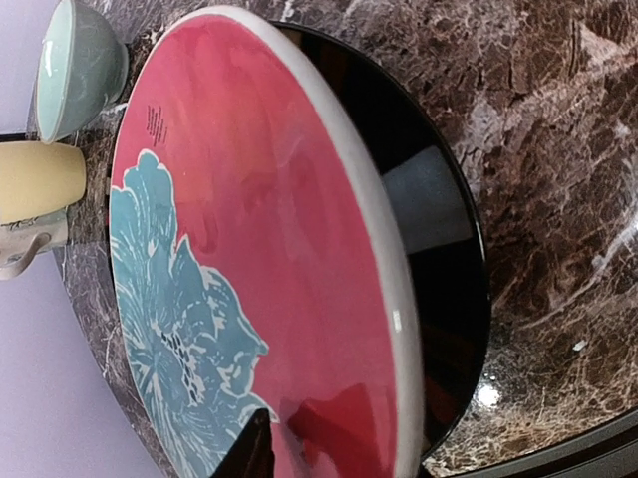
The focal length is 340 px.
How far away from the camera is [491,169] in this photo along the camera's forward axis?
0.11m

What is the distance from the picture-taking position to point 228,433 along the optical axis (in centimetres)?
14.1

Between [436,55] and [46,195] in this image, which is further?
[46,195]

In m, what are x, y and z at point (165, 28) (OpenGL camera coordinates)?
(-0.100, 0.147, -0.191)

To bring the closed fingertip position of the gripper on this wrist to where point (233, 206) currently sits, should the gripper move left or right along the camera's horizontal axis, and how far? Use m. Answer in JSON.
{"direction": "left", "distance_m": 0.030}

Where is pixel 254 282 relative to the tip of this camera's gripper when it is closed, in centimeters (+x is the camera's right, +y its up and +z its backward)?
(-2.2, 3.9, -2.8)

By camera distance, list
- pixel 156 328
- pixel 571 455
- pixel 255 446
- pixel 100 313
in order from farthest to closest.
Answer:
1. pixel 100 313
2. pixel 156 328
3. pixel 571 455
4. pixel 255 446

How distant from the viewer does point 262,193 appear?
0.344ft

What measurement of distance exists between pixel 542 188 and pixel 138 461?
22.51 inches

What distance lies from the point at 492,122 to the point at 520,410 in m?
0.11

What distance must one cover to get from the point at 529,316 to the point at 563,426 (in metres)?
0.06

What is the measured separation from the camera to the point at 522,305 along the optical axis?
0.351 ft

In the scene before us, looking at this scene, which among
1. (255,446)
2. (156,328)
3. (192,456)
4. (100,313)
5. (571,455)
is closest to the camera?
(255,446)

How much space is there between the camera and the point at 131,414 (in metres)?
0.38

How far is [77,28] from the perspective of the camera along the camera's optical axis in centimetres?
15.5

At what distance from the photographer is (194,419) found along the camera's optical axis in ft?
0.52

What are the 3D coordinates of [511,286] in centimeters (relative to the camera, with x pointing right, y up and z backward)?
(7.3, -1.7, -10.9)

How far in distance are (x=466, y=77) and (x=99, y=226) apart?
33.2 cm

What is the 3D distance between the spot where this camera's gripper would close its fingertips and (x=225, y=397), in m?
0.07

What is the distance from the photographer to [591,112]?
0.08 meters

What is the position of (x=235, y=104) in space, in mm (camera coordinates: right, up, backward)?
(-24, 43, -101)

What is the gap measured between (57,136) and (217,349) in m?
0.20

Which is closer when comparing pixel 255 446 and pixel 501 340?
pixel 255 446

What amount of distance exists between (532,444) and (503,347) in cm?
5.3

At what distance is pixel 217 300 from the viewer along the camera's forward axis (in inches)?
5.52

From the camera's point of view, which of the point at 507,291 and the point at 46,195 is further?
the point at 46,195

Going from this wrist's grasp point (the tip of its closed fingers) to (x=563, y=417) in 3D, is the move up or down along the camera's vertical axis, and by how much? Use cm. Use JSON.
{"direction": "down", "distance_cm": 1.9}
